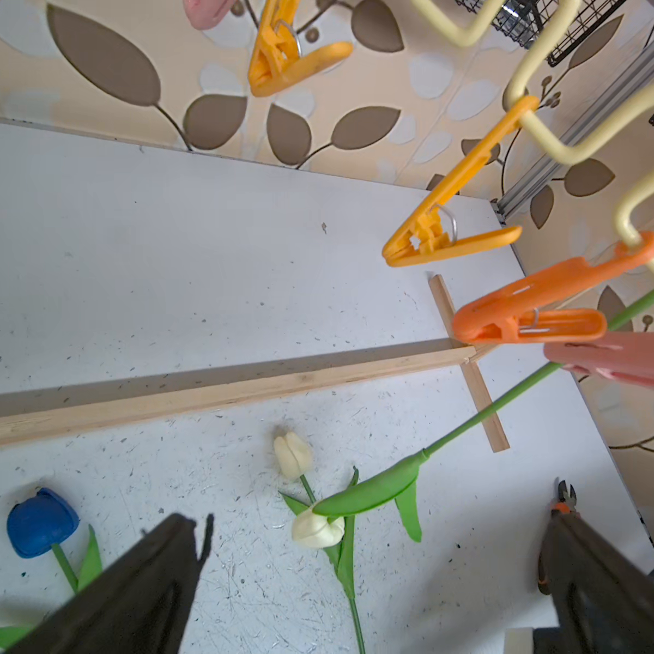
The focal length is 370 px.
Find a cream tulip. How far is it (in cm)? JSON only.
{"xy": [294, 453], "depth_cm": 39.1}
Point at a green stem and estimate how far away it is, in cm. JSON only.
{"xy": [57, 550], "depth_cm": 27.8}
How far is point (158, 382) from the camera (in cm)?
36.9
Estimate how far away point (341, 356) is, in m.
0.480
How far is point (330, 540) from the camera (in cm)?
32.9
